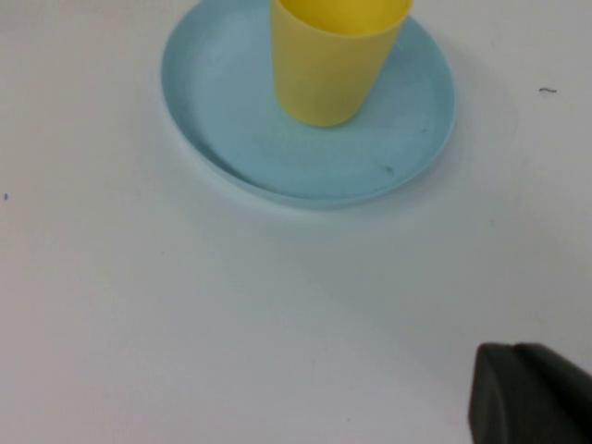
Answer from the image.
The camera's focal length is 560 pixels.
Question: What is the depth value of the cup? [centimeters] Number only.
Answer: 27.7

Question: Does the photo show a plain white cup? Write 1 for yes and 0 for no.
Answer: 0

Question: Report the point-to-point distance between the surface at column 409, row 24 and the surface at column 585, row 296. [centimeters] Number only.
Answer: 19.9

